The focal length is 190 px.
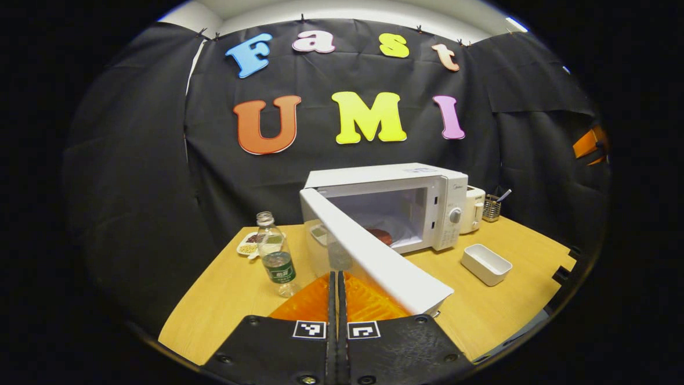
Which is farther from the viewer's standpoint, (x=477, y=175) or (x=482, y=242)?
(x=477, y=175)

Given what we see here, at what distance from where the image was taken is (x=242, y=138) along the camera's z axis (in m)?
0.71

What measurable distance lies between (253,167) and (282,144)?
0.567 feet

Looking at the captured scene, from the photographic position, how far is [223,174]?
0.71 m

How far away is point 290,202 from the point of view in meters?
0.80

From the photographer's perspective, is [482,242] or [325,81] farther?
[325,81]

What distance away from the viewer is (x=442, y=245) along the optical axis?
434 mm

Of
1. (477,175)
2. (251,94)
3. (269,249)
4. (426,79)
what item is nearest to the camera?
(269,249)

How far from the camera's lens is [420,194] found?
44.7 cm

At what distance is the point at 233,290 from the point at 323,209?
1.131ft

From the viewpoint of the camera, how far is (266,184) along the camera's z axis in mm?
767

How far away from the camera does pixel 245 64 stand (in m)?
0.62

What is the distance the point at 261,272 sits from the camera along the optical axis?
1.373 feet

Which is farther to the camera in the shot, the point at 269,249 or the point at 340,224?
the point at 269,249

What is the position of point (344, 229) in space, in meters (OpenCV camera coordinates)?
(0.003, 0.046, 0.202)

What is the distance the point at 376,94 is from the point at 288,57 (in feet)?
1.67

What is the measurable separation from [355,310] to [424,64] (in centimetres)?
124.5

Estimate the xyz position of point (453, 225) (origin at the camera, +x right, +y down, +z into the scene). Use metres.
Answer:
(0.294, 0.097, 0.416)

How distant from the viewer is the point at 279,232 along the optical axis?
327 millimetres

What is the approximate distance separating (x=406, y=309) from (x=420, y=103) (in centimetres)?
103.4

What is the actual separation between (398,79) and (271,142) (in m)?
0.75

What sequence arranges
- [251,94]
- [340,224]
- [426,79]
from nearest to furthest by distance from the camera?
[340,224]
[251,94]
[426,79]

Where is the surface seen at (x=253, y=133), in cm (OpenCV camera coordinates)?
(-39.2, -29.4, 71.4)
